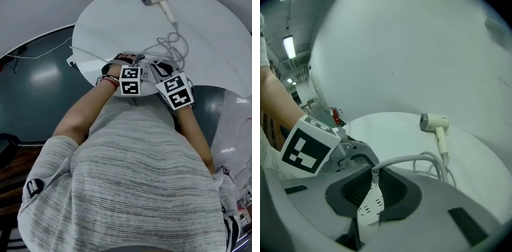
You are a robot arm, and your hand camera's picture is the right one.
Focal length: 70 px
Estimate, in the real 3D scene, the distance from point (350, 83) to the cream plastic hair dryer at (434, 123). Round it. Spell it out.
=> eighty-three centimetres
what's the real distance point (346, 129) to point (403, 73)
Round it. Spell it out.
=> forty-four centimetres
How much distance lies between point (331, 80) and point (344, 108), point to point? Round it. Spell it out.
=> fifty-four centimetres
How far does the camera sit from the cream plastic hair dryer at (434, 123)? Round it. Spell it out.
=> twenty-eight centimetres
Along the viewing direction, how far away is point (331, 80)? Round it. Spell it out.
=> ninety-one centimetres
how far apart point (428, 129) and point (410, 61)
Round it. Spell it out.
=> thirty-five centimetres
